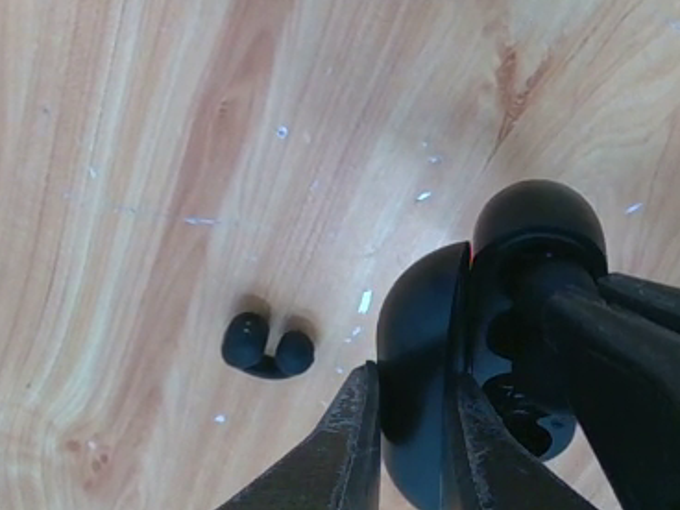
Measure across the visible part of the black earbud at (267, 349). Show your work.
Real size ≈ 2.6 cm
Edges: (226, 331), (307, 367)
Apparent size = √((307 - 226)² + (367 - 331)²) = 89 px
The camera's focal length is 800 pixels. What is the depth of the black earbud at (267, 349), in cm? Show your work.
Depth = focal length × real size / apparent size = 800 × 2.6 / 89 = 23.4 cm
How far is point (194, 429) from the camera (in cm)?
26.6
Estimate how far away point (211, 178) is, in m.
0.22
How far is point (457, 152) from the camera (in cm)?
20.4
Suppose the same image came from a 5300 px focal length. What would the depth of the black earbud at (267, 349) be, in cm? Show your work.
Depth = focal length × real size / apparent size = 5300 × 2.6 / 89 = 154.8 cm
